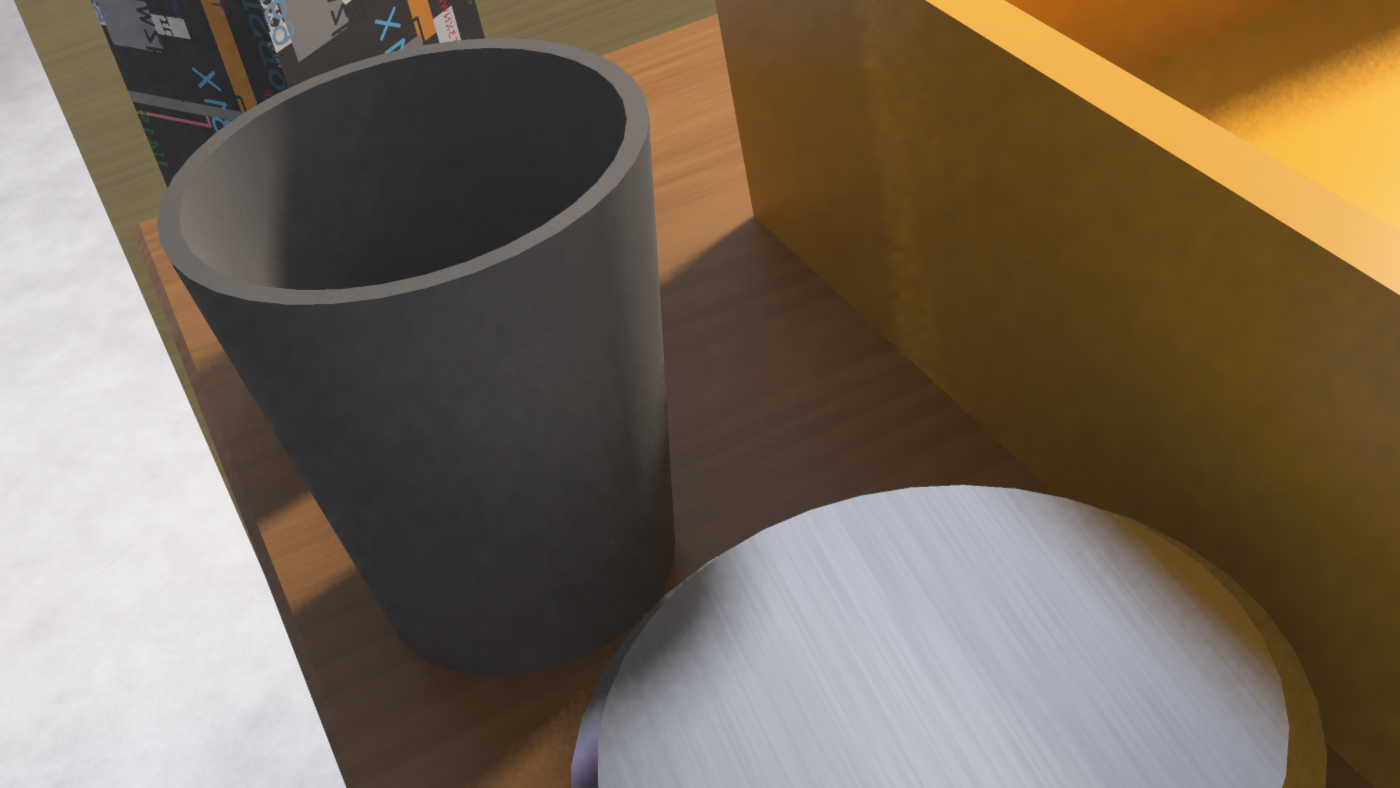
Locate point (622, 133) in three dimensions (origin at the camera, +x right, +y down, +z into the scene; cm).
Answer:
(-1.1, -3.6, 24.8)

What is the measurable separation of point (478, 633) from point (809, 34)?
112 mm

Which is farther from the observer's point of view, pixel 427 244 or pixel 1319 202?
pixel 427 244

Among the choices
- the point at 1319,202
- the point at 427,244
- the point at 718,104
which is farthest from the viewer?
the point at 718,104

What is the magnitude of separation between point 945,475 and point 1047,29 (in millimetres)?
78

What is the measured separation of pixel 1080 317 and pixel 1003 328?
25 mm

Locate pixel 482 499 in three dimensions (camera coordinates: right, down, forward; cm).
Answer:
(-2.9, 1.4, 24.1)

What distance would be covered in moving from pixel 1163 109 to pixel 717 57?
0.206 meters

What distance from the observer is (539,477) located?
24.2 centimetres

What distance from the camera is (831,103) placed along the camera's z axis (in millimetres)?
300

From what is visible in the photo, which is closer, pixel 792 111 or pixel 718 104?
pixel 792 111

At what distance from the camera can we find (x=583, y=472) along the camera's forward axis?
0.808 feet

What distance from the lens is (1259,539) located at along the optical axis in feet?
0.751

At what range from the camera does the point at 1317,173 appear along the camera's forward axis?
13.04 inches

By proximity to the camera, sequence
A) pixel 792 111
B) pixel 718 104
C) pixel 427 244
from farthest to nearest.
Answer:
pixel 718 104 → pixel 792 111 → pixel 427 244

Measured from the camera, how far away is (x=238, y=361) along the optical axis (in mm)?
236

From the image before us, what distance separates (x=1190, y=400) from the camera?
0.231 meters

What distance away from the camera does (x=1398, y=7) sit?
14.72 inches

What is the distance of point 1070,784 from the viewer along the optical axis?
0.192 m

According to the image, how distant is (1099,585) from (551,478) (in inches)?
2.93

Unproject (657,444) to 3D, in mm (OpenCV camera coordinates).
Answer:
(-6, 7, 261)

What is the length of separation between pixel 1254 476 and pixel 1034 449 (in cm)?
5.9

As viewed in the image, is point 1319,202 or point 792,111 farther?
point 792,111
